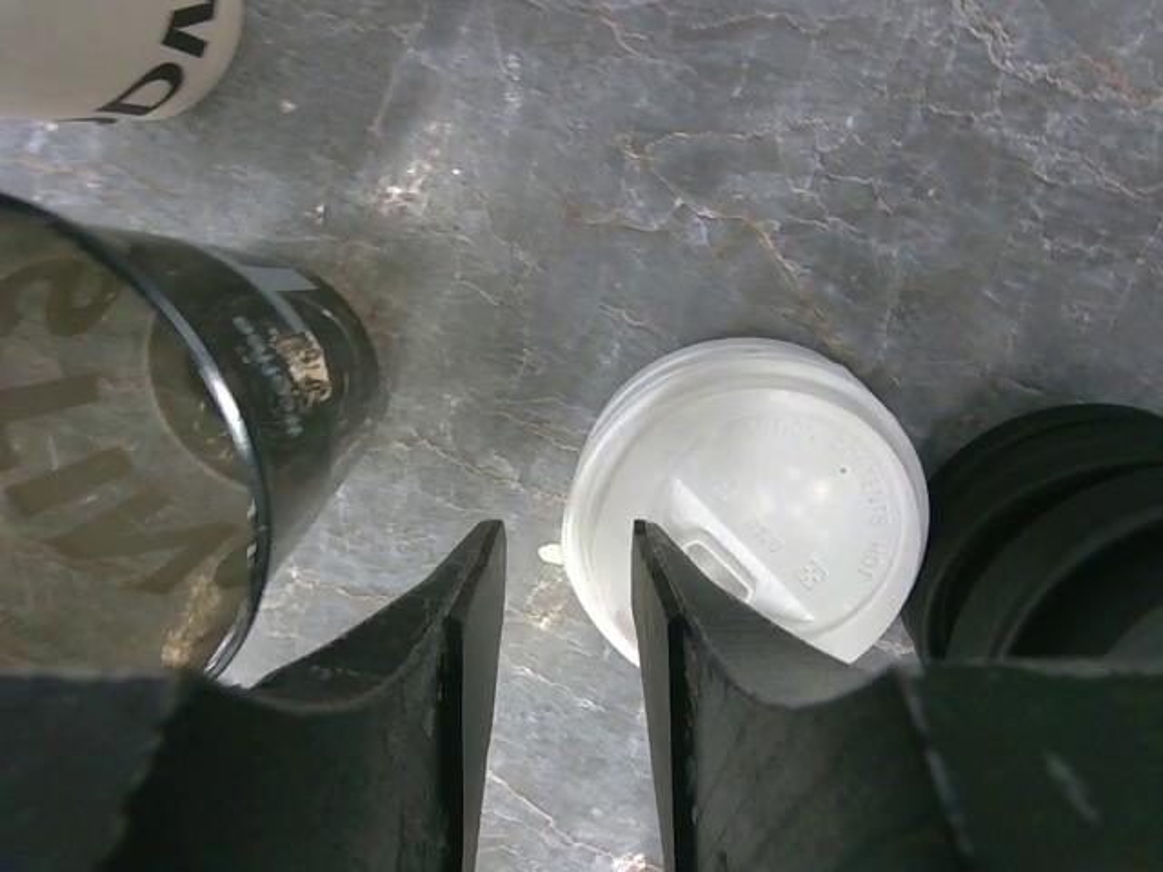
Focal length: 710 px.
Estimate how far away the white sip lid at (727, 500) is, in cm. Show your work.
Actual span ≈ 8.5 cm
Opposite edges: (569, 502), (925, 499)
Apparent span = sqrt((925 - 569)^2 + (502 - 499)^2) = 356 px
Distance from the camera = focal length * actual span / apparent span = 710 * 8.5 / 356 = 17.0 cm
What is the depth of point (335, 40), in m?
0.17
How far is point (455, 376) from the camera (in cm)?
19.3
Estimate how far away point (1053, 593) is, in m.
0.14
